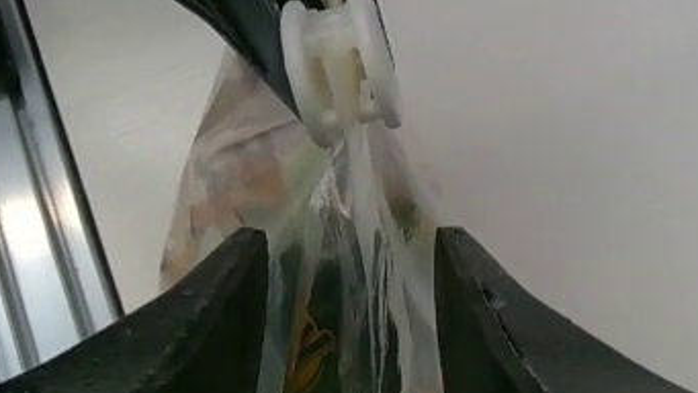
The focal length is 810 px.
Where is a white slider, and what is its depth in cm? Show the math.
Pixel: (334, 46)
Endpoints: (287, 73), (386, 47)
Apparent size = sqrt((386 - 287)**2 + (73 - 47)**2) = 102 px
True size ~ 1.6 cm
Depth = focal length * true size / apparent size = 810 * 1.6 / 102 = 12.7 cm
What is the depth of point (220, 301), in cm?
10.5
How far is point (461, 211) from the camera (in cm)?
42.5
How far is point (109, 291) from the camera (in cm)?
40.3
